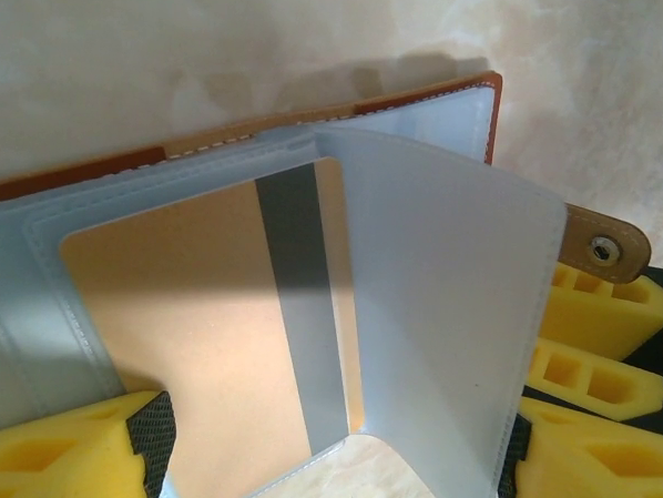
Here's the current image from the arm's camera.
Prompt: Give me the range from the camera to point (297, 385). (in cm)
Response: 11.6

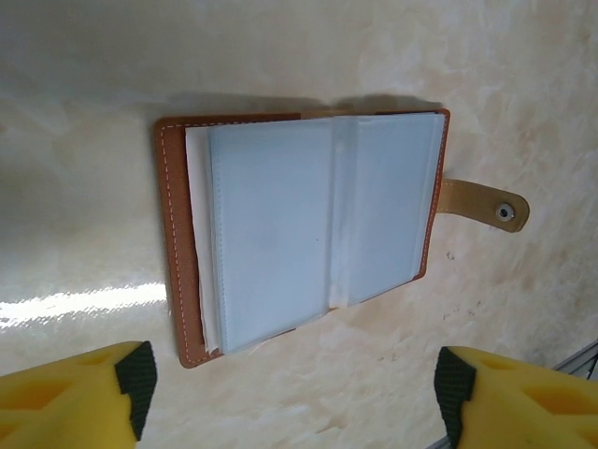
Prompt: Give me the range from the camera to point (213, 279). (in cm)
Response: 14.5

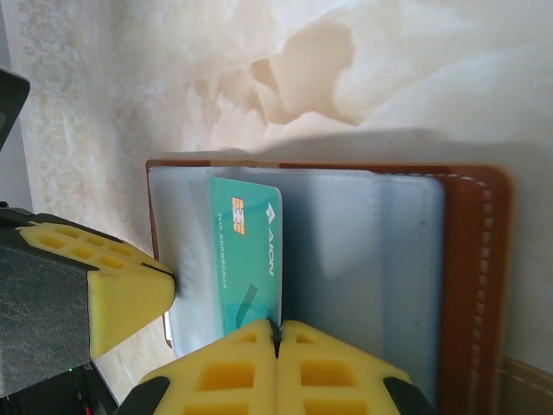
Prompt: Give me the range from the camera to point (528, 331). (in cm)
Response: 6.7

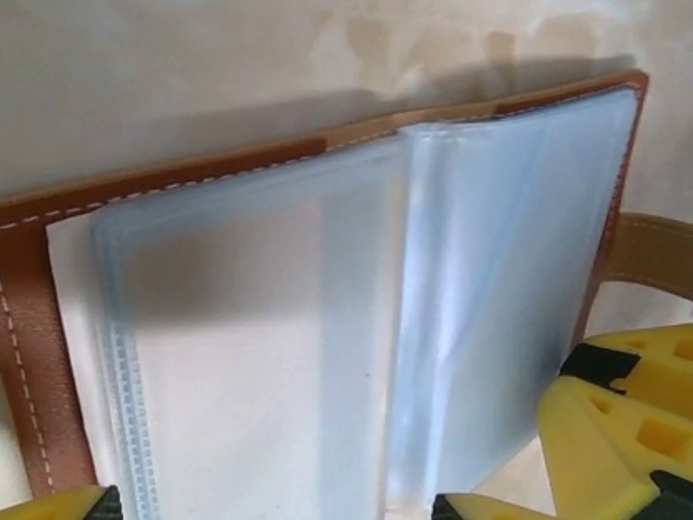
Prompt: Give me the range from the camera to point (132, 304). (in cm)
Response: 9.5

